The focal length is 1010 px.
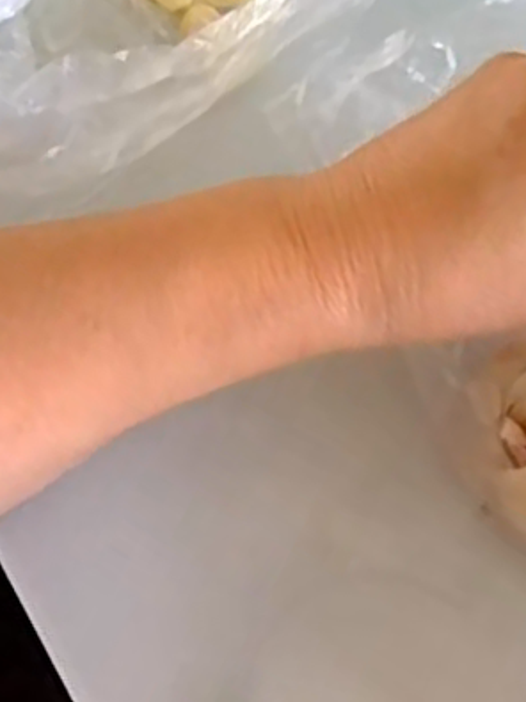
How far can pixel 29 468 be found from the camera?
0.256m

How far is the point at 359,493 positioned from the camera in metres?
0.291

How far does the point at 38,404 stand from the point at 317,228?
3.14 inches

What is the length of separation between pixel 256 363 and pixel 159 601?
0.072 meters

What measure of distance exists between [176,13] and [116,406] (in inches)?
6.92

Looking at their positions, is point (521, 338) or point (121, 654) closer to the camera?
point (121, 654)

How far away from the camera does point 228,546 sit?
11.19 inches

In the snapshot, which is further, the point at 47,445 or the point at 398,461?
the point at 398,461

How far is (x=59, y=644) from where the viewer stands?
0.871 ft

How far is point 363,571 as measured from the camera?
281 millimetres

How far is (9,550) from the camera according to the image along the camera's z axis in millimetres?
274

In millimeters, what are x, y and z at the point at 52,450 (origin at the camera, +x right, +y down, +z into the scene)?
(-53, 25, 253)

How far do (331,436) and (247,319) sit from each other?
0.221 feet

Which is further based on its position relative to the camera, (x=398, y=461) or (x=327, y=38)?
(x=327, y=38)

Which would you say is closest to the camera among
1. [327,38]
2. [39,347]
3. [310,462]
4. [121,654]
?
[39,347]

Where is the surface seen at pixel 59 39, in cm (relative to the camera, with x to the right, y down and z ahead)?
(-7.2, -11.0, 34.5)

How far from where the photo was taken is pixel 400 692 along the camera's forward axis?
267 millimetres

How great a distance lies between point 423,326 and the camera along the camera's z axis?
0.245 meters

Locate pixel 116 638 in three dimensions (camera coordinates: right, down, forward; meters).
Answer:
(-0.038, 0.073, 0.269)

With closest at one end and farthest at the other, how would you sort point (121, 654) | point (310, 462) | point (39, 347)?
1. point (39, 347)
2. point (121, 654)
3. point (310, 462)

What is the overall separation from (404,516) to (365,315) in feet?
0.229

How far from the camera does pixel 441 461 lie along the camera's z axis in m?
0.292

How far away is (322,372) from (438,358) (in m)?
0.034
